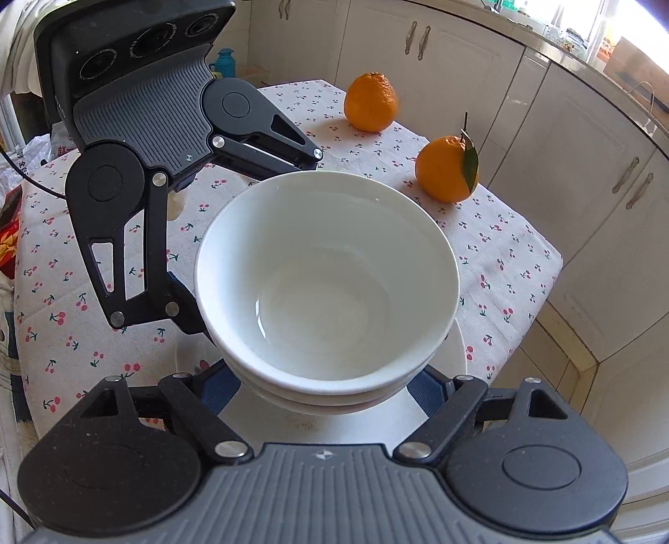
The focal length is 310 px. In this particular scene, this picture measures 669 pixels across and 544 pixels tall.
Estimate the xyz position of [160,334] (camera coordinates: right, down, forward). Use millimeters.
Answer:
(-125, 36, 214)

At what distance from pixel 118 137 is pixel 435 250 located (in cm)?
15.7

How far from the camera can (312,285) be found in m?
0.153

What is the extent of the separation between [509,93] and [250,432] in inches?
41.47

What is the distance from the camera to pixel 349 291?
0.153m

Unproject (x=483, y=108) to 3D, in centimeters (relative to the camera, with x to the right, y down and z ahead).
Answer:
(51.7, -58.1, 79.1)

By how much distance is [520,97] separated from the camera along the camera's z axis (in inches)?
26.31

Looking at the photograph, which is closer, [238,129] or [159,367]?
[238,129]

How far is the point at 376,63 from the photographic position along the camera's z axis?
1000mm

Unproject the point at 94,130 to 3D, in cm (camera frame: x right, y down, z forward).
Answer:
(-11.0, -7.5, 10.4)

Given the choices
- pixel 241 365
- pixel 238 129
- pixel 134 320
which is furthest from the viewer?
pixel 238 129

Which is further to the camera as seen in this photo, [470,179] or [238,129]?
[470,179]

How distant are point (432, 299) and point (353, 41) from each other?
1.368 metres

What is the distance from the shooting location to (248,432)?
0.168 m

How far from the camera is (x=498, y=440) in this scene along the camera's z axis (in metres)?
0.054

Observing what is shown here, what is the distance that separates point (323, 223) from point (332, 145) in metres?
0.293

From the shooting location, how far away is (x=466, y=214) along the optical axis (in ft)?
1.172

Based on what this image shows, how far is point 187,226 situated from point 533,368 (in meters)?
1.089

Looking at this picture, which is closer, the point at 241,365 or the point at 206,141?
the point at 241,365

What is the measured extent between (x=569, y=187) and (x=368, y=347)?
963 mm

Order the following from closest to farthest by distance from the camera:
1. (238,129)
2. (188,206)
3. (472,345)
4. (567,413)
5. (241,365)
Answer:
(567,413), (241,365), (238,129), (472,345), (188,206)

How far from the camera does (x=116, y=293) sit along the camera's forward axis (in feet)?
0.391

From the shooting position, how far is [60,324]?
0.197 meters
